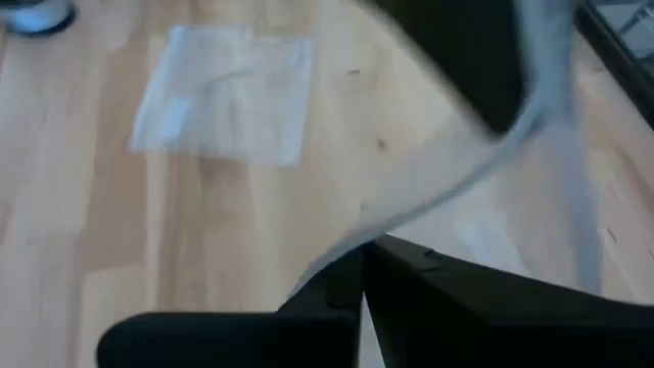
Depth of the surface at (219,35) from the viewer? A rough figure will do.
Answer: The surface at (219,35) sits about 14 inches away.
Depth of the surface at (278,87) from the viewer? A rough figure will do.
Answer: The surface at (278,87) sits about 13 inches away.
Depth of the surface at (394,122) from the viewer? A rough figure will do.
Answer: The surface at (394,122) sits about 13 inches away.
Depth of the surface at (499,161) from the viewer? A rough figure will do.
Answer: The surface at (499,161) sits about 13 inches away.
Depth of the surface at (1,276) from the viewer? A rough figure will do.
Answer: The surface at (1,276) sits about 9 inches away.
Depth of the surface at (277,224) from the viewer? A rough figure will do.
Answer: The surface at (277,224) sits about 11 inches away.
